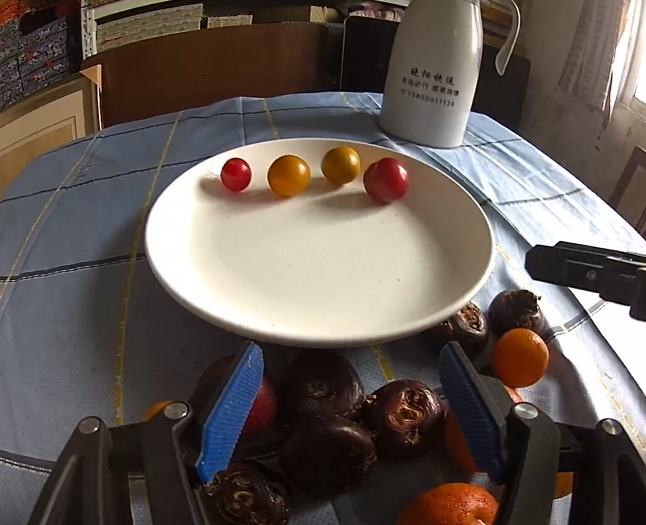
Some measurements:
### How far back from the lens is point column 225, row 35?
85.1 cm

### Verify: point column 151, row 395 has smaller depth from the camera than point column 513, row 40. Reply YES or NO.
YES

### closest to cam between point column 377, row 440 and point column 398, row 235?
point column 377, row 440

### Please compute the straight-line distance between point column 377, row 440 and point column 513, row 40.
51.0 cm

